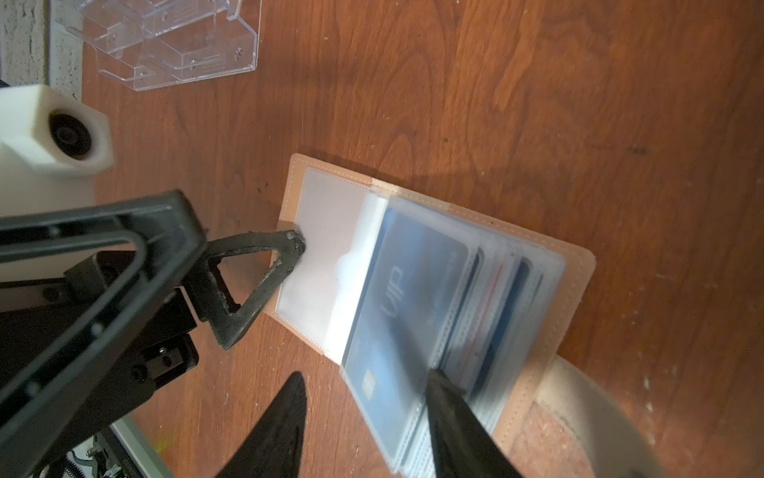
The camera sees the blue credit card at 415,277 at a depth of 11.3 cm.
Along its longest axis, the blue credit card at 415,277 measures 8.9 cm.
